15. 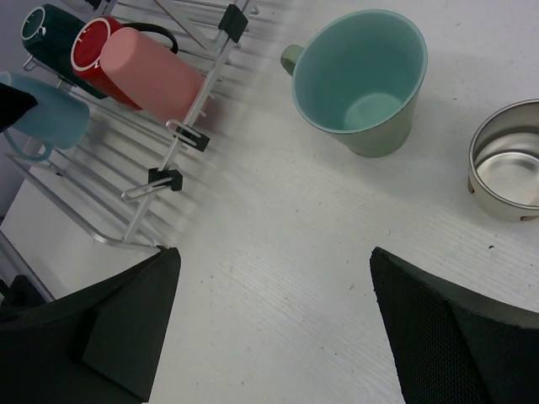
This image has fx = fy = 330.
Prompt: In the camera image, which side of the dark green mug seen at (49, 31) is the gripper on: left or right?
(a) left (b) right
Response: b

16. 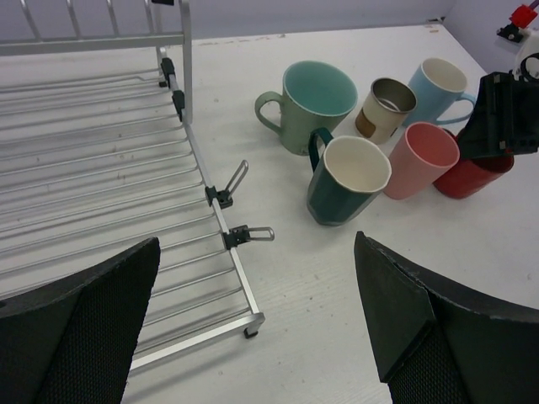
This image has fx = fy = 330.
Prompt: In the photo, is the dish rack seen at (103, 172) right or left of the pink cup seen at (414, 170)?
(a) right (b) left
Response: b

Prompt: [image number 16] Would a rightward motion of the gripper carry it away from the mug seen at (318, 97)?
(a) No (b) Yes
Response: a

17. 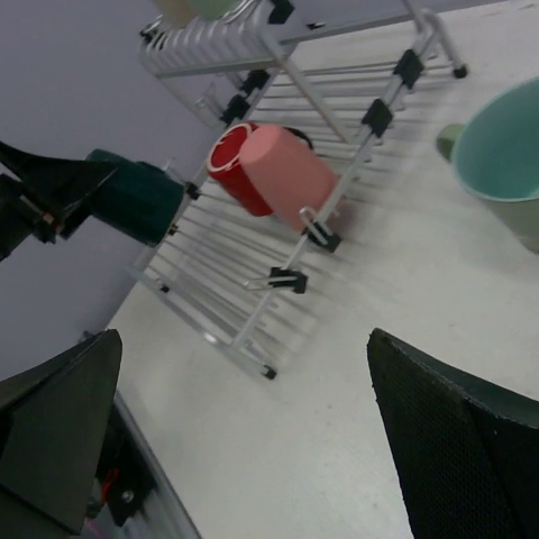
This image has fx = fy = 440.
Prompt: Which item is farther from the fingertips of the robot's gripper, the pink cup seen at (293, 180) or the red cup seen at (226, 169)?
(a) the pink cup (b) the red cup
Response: b

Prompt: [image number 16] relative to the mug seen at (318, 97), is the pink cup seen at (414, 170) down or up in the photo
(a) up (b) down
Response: b

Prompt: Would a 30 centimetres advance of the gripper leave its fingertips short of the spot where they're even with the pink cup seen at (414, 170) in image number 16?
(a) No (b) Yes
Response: a

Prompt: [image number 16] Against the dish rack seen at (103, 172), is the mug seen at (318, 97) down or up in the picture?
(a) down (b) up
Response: b

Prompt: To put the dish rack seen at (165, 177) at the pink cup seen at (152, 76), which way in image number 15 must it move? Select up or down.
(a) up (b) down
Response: a

